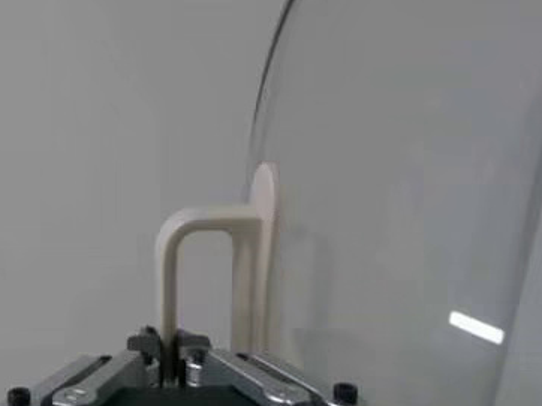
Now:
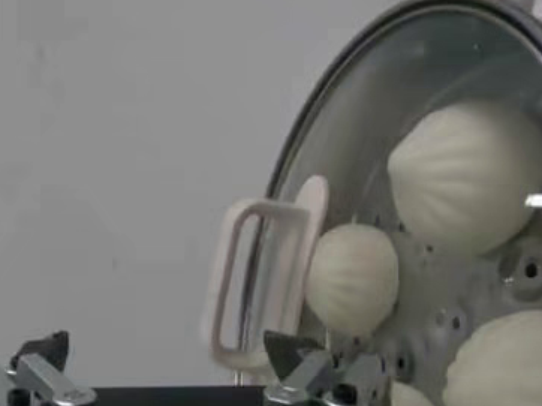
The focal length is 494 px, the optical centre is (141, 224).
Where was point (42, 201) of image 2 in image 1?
out of view
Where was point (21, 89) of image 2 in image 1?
out of view
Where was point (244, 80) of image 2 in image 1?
out of view
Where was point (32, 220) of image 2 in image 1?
out of view
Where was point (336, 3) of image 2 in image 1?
out of view
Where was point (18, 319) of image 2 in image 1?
[134, 33]
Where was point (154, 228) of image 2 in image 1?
out of view
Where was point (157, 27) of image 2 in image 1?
out of view
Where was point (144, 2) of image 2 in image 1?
out of view
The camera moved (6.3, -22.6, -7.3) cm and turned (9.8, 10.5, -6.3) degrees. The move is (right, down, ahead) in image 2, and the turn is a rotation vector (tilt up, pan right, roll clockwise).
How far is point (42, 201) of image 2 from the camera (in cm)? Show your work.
Same point in image 1: out of view, so can't triangulate
Depth ≈ 58.4 cm
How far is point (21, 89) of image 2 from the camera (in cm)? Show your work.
Same point in image 1: out of view, so can't triangulate
Depth ≈ 57.7 cm
